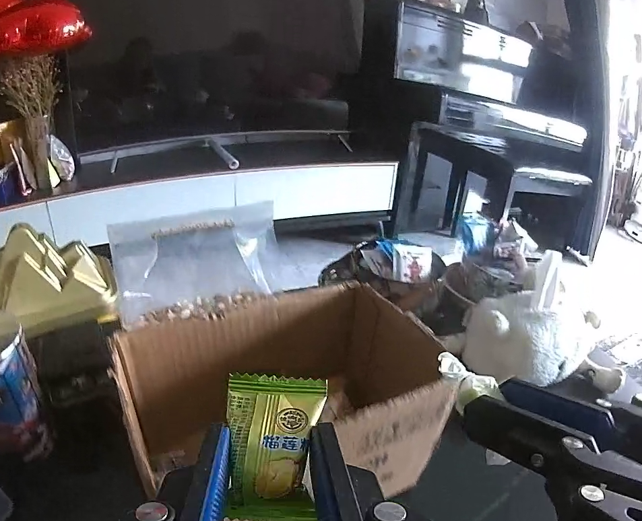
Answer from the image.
What's the camera's distance to pixel 337,449? Measure in centimetres. -> 10 centimeters.
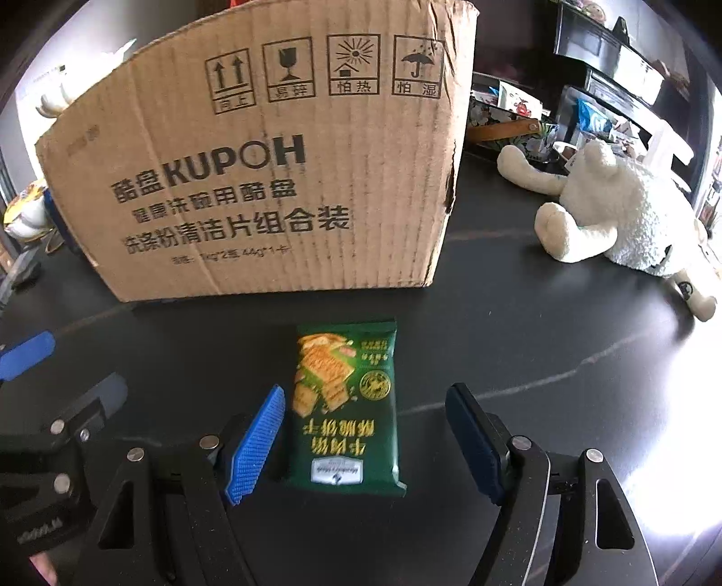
What's the camera's distance to pixel 243,364? Measure in centimetres. -> 14 centimeters.
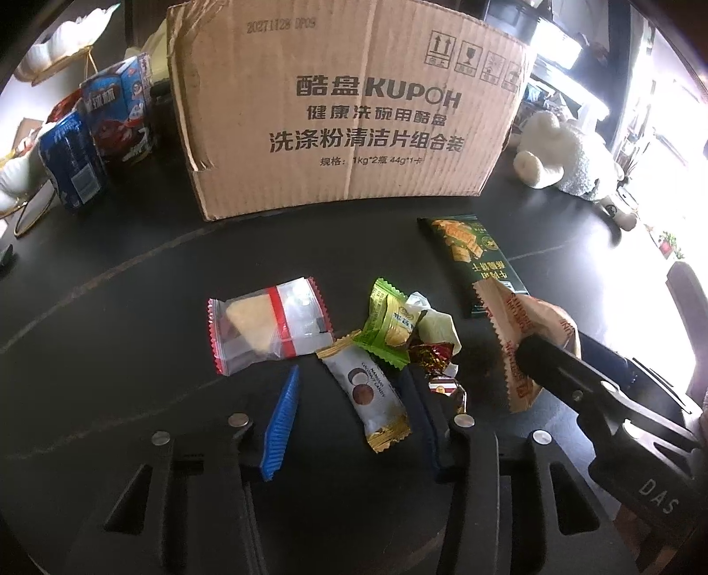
What's the camera's distance to pixel 389,243? Measure in centimetres. -> 18 centimeters.
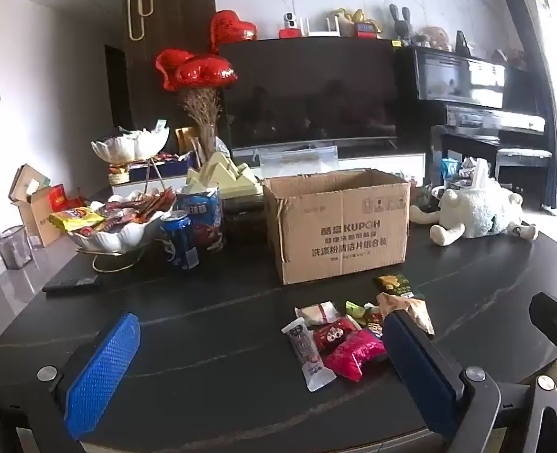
What's the camera's distance to pixel 457,15? Measure in centimetres. -> 162 centimeters.
